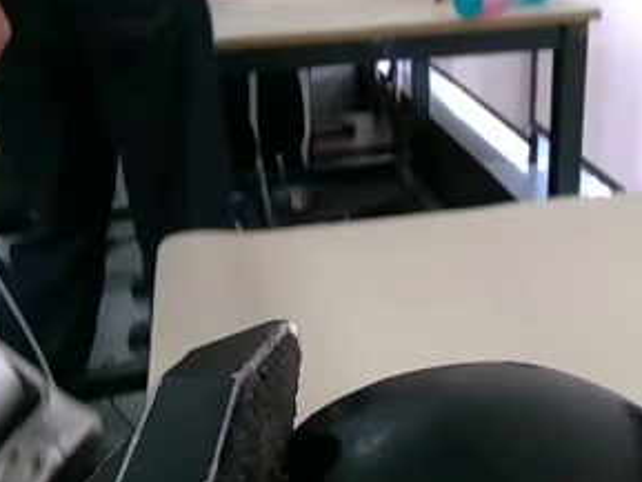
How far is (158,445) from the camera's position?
0.069 metres

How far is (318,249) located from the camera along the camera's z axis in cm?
82.1

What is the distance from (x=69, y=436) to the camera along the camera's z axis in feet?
1.159

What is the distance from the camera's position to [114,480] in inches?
2.62

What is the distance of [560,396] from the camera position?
0.082m

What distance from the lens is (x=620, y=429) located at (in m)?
0.079

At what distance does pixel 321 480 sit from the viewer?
8.0cm

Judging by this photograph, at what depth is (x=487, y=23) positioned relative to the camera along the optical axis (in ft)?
4.891
